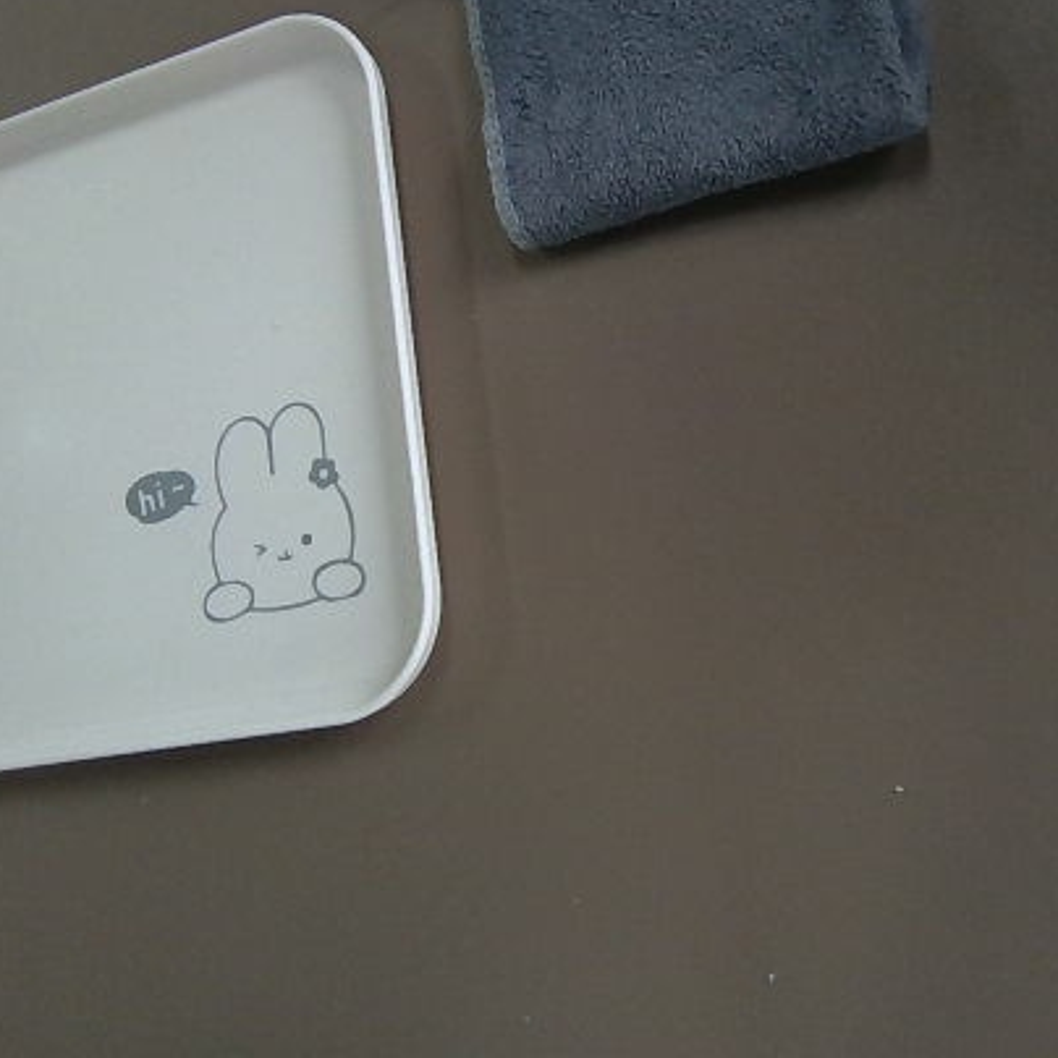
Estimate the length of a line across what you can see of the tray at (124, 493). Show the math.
Actual span ~ 22.5 cm
Opposite edges: (61, 100), (134, 751)
Span in the image = sqrt((134 - 61)**2 + (751 - 100)**2) = 655 px
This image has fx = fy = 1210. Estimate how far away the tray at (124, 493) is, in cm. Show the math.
Distance from the camera = focal length * actual span / span in the image = 1210 * 22.5 / 655 = 41.6 cm
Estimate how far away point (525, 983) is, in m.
0.331
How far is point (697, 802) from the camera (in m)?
0.320
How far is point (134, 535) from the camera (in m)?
0.398
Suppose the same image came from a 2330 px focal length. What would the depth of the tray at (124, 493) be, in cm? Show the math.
Distance from the camera = focal length * actual span / span in the image = 2330 * 22.5 / 655 = 80.0 cm
